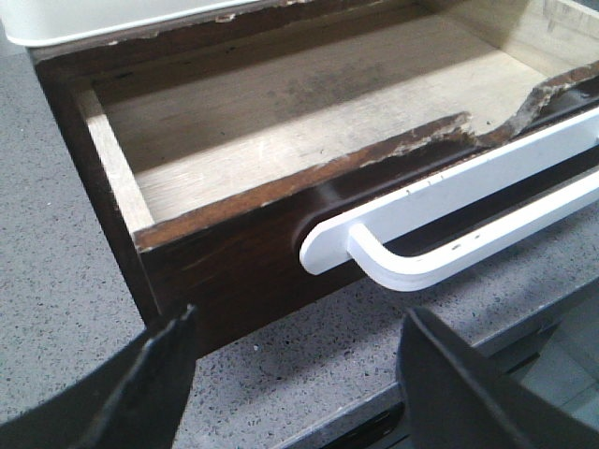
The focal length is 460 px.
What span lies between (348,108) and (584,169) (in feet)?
0.48

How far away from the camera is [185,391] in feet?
0.34

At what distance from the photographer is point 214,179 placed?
26.8 centimetres

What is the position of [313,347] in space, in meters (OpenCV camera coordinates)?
(0.009, 0.099, 0.322)

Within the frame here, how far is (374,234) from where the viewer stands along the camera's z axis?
0.624ft

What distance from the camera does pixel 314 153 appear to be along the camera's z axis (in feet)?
0.95

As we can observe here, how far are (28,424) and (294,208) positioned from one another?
109mm

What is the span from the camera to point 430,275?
171 mm

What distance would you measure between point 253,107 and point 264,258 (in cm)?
17.5

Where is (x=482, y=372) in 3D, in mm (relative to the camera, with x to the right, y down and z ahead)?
(32, 30, 83)

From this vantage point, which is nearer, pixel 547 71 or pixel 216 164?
pixel 216 164

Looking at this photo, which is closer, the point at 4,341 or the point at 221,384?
the point at 221,384

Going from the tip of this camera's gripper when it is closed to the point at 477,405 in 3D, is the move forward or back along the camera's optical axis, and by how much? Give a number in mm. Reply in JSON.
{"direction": "back", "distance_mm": 42}

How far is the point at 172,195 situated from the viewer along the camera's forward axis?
25.7cm

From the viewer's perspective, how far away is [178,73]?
1.135ft

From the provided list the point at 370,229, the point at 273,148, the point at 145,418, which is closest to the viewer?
the point at 145,418

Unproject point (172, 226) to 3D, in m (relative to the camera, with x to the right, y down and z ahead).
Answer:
(-0.040, 0.007, 0.146)

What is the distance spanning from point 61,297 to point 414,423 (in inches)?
12.63

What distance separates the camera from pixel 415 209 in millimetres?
194

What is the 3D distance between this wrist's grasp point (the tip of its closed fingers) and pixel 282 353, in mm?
214

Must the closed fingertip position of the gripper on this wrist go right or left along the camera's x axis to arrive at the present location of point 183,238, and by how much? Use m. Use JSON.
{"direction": "left", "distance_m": 0.036}

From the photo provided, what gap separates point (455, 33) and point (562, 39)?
0.310ft

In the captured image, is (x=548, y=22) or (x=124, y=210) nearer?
(x=124, y=210)

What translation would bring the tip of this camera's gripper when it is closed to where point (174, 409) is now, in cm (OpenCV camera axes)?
(-2.6, 0.9, -2.0)

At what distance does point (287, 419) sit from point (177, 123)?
20.1 centimetres

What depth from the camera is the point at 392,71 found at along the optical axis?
0.36 metres

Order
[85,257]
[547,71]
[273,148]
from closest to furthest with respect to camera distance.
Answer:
[273,148] → [547,71] → [85,257]
